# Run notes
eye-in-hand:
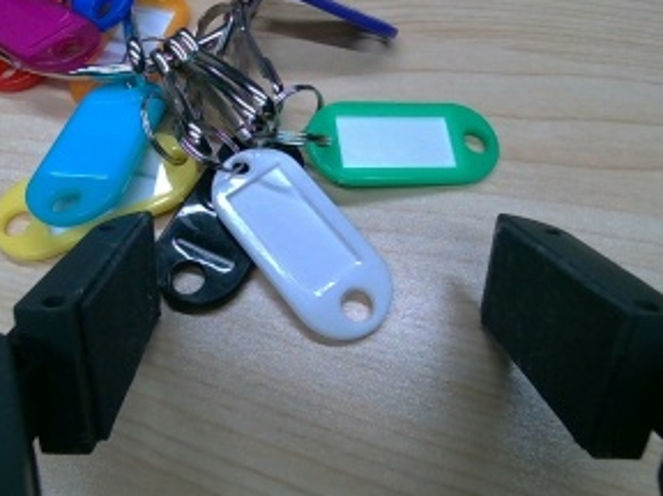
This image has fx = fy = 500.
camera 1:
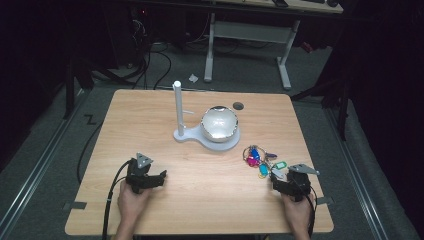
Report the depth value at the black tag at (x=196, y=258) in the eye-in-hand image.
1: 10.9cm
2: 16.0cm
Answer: 1
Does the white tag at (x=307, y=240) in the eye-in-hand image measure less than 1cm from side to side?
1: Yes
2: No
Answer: 2
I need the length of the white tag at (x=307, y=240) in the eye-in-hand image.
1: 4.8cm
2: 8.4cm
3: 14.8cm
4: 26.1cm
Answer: 1
